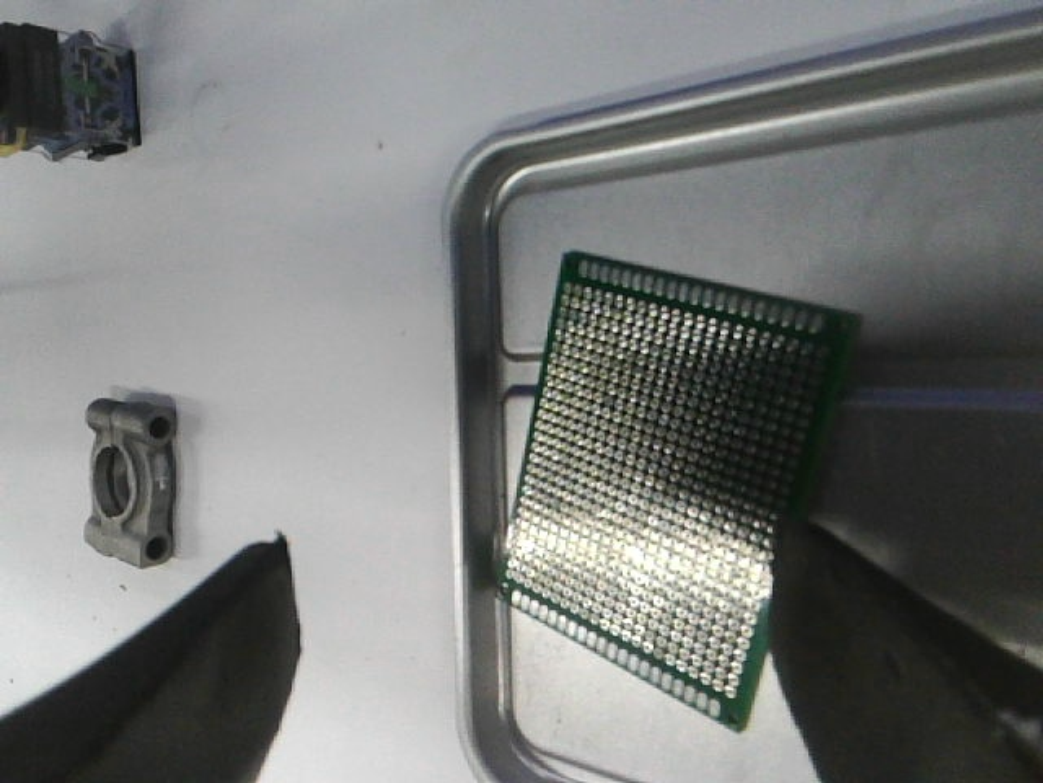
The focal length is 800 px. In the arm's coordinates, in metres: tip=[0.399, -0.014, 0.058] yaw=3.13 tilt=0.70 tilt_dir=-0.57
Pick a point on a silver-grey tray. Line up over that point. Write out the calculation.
Silver-grey tray: pixel (867, 180)
Spot straight below the gripper: (679, 534)
Offset right in the image: about 0.035 m
Offset up in the image: about 0.062 m
Image right, in the arm's axes = (cos(yaw), sin(yaw)) = (cos(3.13), sin(3.13)) = (-1.000, 0.012)
Image up, in the arm's axes = (-sin(yaw), cos(yaw)) = (-0.012, -1.000)
Move = offset right * image right + offset up * image up = 0.035 * (-1.000, 0.012) + 0.062 * (-0.012, -1.000) = (-0.036, -0.062) m
Goal = tip + move = (0.399, -0.014) + (-0.036, -0.062) = (0.363, -0.076) m
Length of the move = sqrt((-0.036)^2 + (-0.062)^2) = 0.072 m
Lined up before moving (within 0.02 m)? 0.072 >= 0.02, so no
